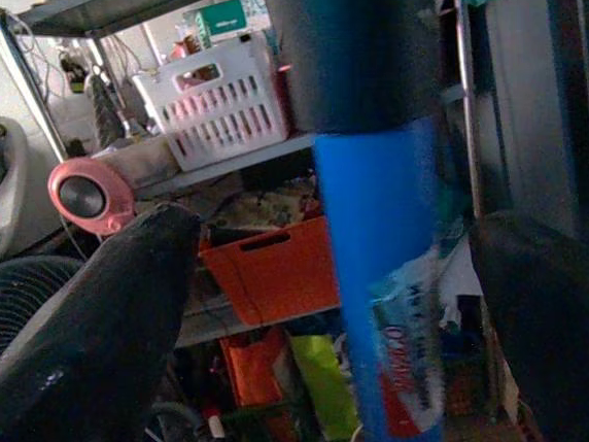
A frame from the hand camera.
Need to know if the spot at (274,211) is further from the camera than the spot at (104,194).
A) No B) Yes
B
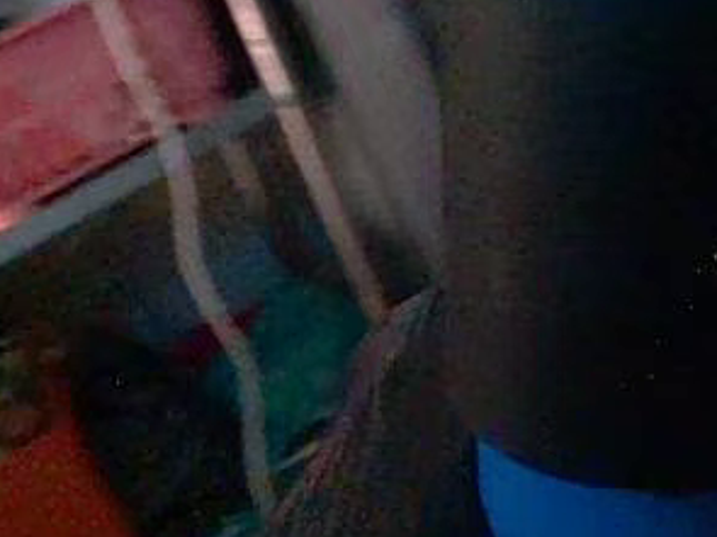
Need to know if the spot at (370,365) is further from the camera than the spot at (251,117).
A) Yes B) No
B
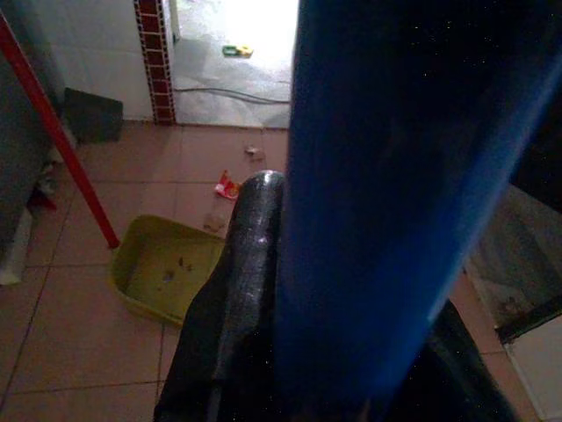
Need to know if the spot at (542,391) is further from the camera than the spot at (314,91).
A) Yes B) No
A
